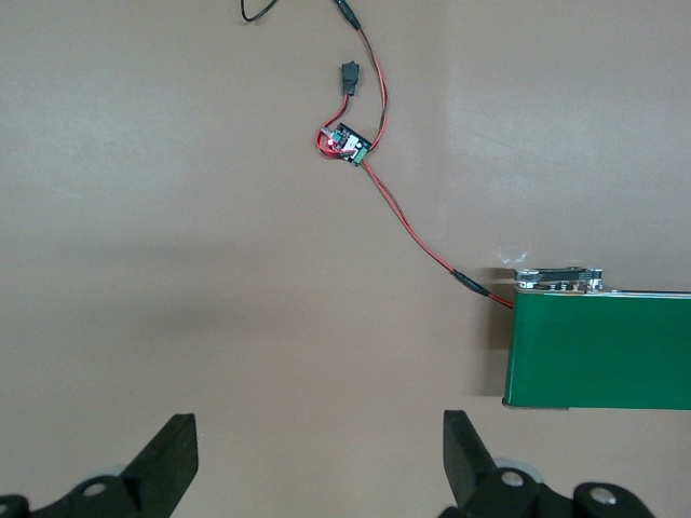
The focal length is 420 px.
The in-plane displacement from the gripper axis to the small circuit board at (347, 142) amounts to 0.7 cm right and 18.3 cm up.
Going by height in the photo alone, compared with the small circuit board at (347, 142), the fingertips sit lower.
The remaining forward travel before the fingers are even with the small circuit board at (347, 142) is 38.4 cm.
